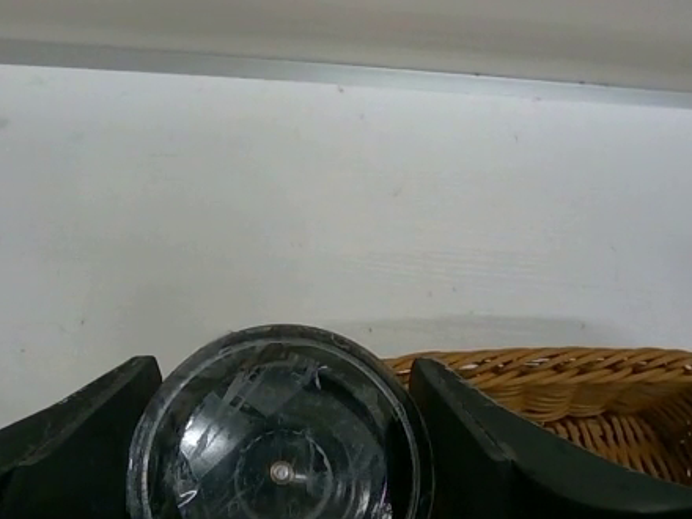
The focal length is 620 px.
The dark-lidded shaker near <279, 475> lies at roughly 0.113m from the camera.
Between the dark-lidded shaker near <279, 475> and the point at <92, 80>, the distance is 0.357m.
Of the point at <626, 378> and the point at <150, 250>, nearest the camera position is the point at <626, 378>.
Seen from the camera, the point at <689, 203> lies at a depth of 0.406m.
Measured from the camera, the point at <340, 406> is 0.117m away.
Judging by eye, the point at <132, 224> is 0.352m from the camera.
The 3D distance between the point at <626, 378> and the point at <132, 224> comes to 0.271m.
